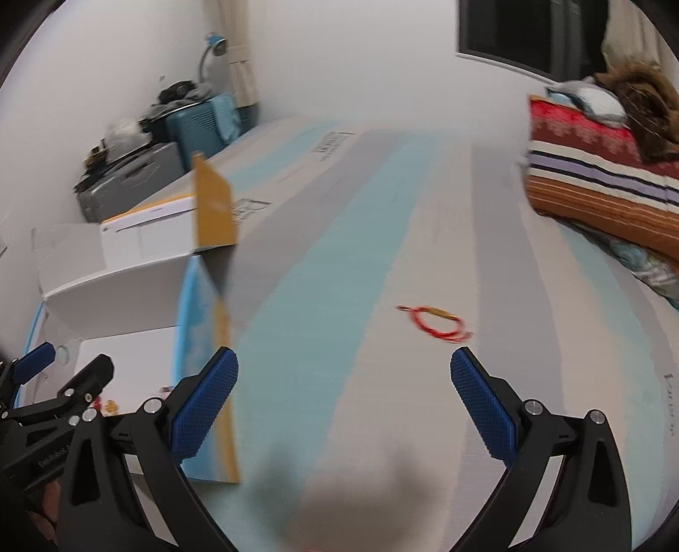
### Tell me the distance from the viewpoint to the spot at (x=514, y=199). (in m)
0.645

### please estimate depth for the spot at (x=191, y=105)
(in m)
0.845

### Can you tell me which is farther away, the spot at (x=293, y=138) or the spot at (x=225, y=183)?
spot at (x=293, y=138)

